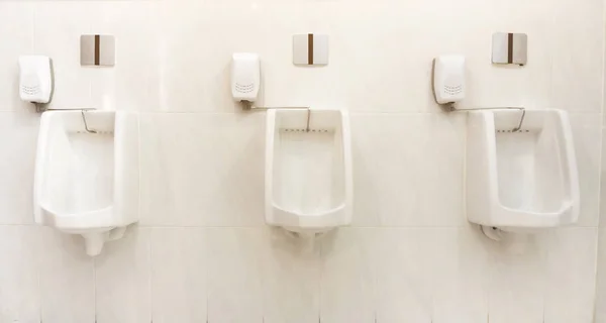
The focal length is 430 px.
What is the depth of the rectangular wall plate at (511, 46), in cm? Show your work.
Endpoints: (491, 48), (527, 48)
Physical size ≈ 12.5 cm
Size in pixels = 527 - 491 = 36 px
Distance = focal length × physical size / size in pixels = 430 × 12.5 / 36 = 149.3 cm
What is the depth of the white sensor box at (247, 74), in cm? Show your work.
Endpoints: (245, 52), (245, 100)
Physical size ≈ 16.1 cm
Size in pixels = 100 - 52 = 48 px
Distance = focal length × physical size / size in pixels = 430 × 16.1 / 48 = 144.2 cm
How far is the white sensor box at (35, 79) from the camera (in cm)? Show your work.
Endpoints: (36, 55), (36, 102)
Physical size ≈ 16.4 cm
Size in pixels = 102 - 55 = 47 px
Distance = focal length × physical size / size in pixels = 430 × 16.4 / 47 = 150.0 cm
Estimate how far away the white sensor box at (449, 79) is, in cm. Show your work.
Endpoints: (449, 54), (449, 102)
Physical size ≈ 16.6 cm
Size in pixels = 102 - 54 = 48 px
Distance = focal length × physical size / size in pixels = 430 × 16.6 / 48 = 148.7 cm
